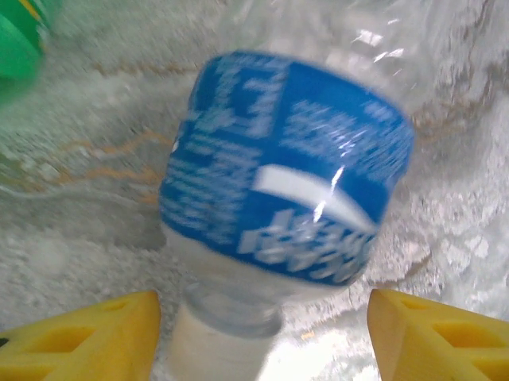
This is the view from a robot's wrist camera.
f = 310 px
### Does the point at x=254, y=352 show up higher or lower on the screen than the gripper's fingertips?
The point at x=254, y=352 is lower in the photo.

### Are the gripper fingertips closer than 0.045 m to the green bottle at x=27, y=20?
No

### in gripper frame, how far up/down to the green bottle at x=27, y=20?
The gripper's vertical error to the green bottle at x=27, y=20, expressed in its own frame, is 0.077 m up.

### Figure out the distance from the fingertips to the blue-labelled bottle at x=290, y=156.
The distance from the fingertips to the blue-labelled bottle at x=290, y=156 is 0.050 m.

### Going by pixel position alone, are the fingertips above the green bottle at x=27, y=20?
No.

